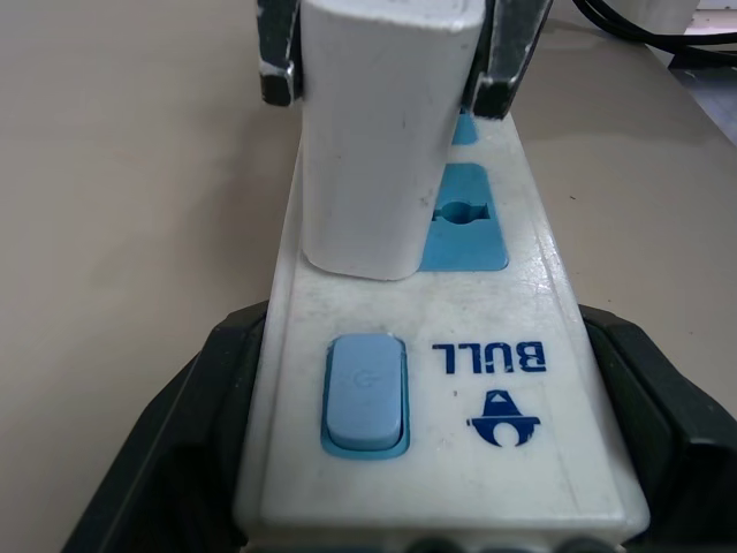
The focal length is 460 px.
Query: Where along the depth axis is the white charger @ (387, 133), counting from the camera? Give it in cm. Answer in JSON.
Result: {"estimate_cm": 6.5}
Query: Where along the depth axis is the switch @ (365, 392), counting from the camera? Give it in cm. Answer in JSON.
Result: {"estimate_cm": 6.9}
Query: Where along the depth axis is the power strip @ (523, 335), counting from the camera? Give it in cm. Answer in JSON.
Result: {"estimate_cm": 7.7}
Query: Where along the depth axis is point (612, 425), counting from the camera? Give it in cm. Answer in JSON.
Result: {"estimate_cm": 7.0}
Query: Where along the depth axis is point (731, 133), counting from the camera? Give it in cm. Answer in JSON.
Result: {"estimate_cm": 17.5}
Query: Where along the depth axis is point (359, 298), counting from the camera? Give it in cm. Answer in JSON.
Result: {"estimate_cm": 8.2}
